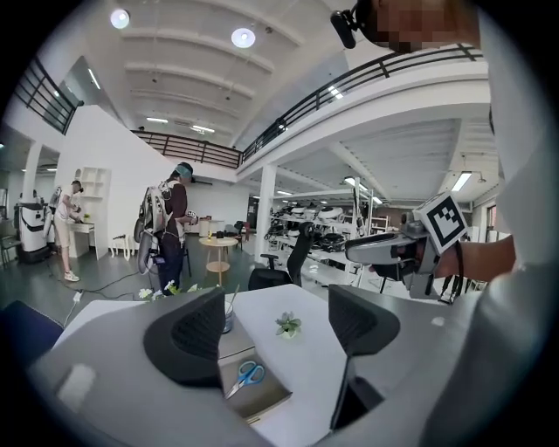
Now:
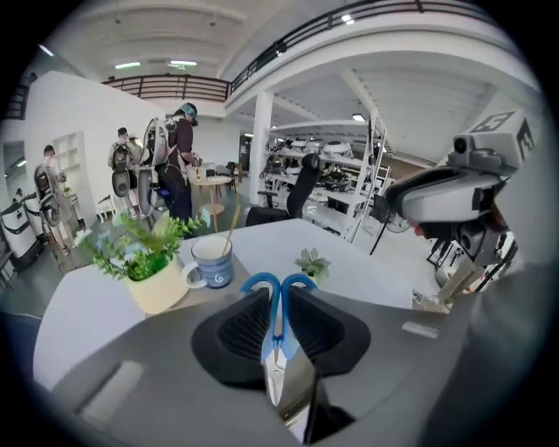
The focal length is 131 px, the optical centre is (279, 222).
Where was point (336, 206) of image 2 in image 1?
[336, 264]
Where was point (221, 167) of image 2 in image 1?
[230, 226]
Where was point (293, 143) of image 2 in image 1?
[293, 210]
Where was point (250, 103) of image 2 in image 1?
[257, 172]
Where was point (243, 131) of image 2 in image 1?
[251, 194]
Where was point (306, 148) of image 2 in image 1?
[303, 215]
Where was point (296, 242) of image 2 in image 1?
[282, 305]
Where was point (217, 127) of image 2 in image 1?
[230, 190]
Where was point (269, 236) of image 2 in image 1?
[263, 300]
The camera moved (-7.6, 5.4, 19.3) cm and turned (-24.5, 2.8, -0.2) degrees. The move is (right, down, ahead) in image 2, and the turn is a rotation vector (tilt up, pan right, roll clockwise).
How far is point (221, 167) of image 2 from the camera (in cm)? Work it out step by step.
Same point in image 1: (230, 226)
Lens distortion: too large to triangulate
Estimated depth: about 337.2 cm
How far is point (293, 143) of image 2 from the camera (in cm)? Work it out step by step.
Same point in image 1: (293, 210)
Lens distortion: too large to triangulate
Estimated depth: about 187.2 cm
